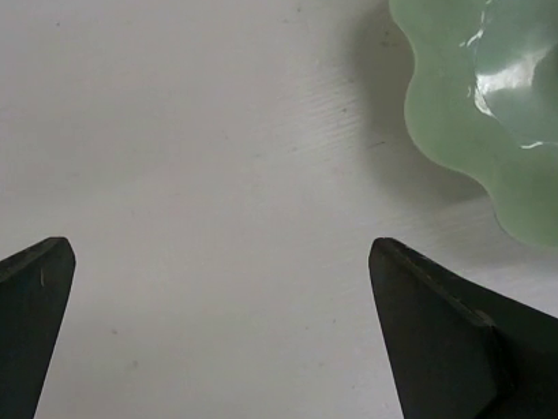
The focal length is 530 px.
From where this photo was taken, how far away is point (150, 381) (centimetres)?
Maybe 33.6 centimetres.

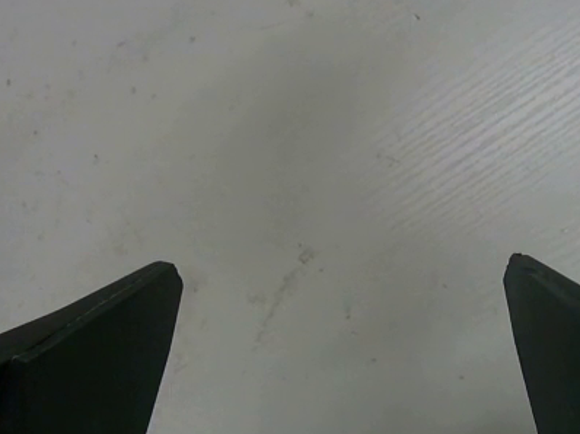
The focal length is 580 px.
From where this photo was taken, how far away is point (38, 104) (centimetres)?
Maybe 36.0 centimetres.

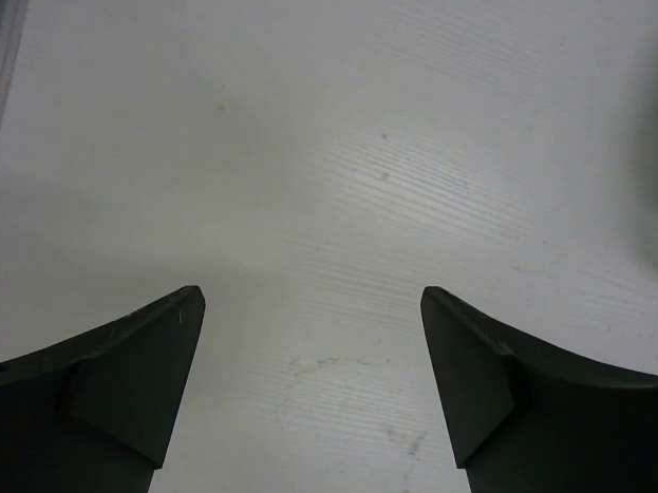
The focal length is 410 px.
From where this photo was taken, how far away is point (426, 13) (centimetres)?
Maybe 24.9 centimetres.

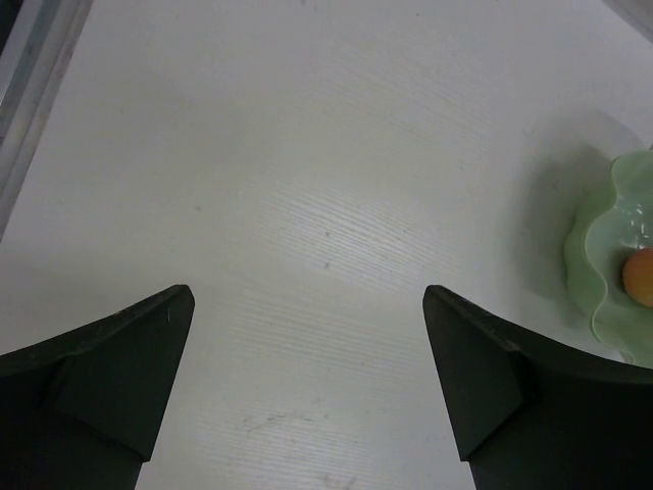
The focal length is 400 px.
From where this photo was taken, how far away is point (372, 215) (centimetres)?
Maybe 32.4 centimetres.

